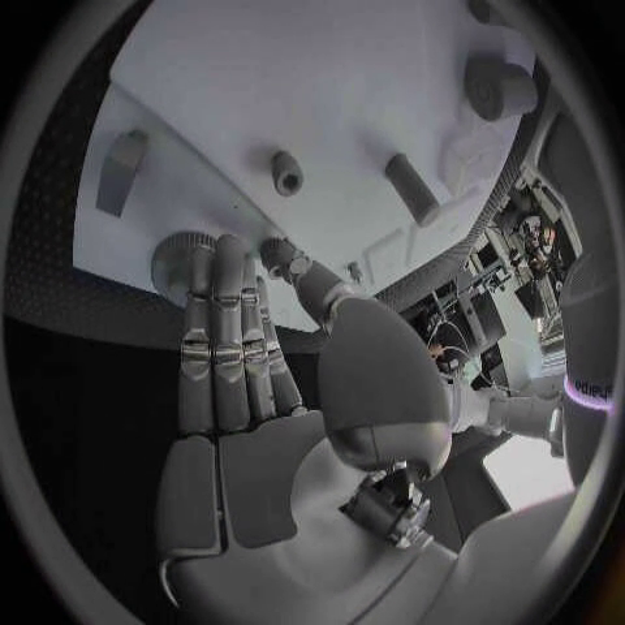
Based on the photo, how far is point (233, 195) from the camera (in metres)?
0.086

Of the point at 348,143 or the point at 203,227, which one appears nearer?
the point at 348,143

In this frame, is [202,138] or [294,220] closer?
[202,138]

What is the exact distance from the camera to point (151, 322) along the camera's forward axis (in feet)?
0.478

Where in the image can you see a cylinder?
(500, 89)

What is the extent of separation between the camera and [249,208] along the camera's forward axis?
3.84 inches

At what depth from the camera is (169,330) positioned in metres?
0.173

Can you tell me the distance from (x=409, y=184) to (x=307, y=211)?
0.062 metres

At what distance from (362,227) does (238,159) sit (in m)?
0.112

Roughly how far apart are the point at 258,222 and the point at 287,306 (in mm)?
134

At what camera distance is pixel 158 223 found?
75 mm

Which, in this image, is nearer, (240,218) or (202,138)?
(202,138)

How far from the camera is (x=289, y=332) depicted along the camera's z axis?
35.0cm

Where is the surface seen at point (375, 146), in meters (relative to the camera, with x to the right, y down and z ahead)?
(0.037, -0.072, 0.075)

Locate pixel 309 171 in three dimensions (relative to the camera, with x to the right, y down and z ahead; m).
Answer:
(0.001, -0.058, 0.079)

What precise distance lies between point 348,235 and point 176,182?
0.428 ft

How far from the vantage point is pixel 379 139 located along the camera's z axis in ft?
0.236

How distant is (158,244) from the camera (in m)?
0.085
